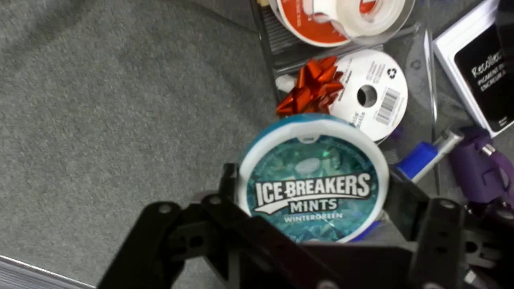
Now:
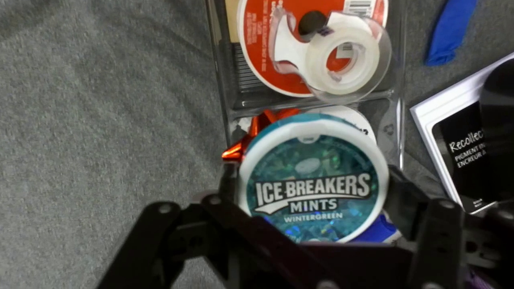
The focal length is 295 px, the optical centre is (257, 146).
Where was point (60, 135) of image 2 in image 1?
[113, 125]
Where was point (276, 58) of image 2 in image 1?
[313, 10]
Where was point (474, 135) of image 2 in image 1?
[493, 57]
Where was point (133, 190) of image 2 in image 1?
[187, 164]
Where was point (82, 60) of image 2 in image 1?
[124, 50]
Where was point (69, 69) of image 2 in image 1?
[113, 61]
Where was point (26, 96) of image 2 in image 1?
[77, 93]
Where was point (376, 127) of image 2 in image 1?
[403, 66]
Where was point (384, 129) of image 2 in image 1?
[411, 65]
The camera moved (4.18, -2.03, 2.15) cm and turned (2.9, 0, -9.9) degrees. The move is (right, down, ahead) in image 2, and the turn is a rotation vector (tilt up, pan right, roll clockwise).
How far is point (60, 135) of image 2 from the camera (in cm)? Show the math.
Same point in image 1: (113, 125)
Lens distortion: small
With the camera's turn undone = (113, 125) rotated by (-2.9, 0, 9.9) degrees = (118, 116)
Parallax in x = 118 - 60 = 58 px
Pixels from centre = 118 - 257 = -139 px
Depth = (focal length * move right - pixels from centre * move ahead) / parallax = (295 * 4.18 - (-139) * 2.15) / 58 = (1233.1 - (-298.85)) / 58 = 1531.95 / 58 = 26.4 cm
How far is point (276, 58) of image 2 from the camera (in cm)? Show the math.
Same point in image 1: (313, 10)
Lens distortion: small
With the camera's turn undone = (313, 10) rotated by (-2.9, 0, 9.9) degrees = (333, 39)
Parallax in x = 333 - 276 = 57 px
Pixels from centre = 333 - 257 = 76 px
Depth = (focal length * move right - pixels from centre * move ahead) / parallax = (295 * 4.18 - 76 * 2.15) / 57 = (1233.1 - 163.4) / 57 = 1069.7 / 57 = 18.8 cm
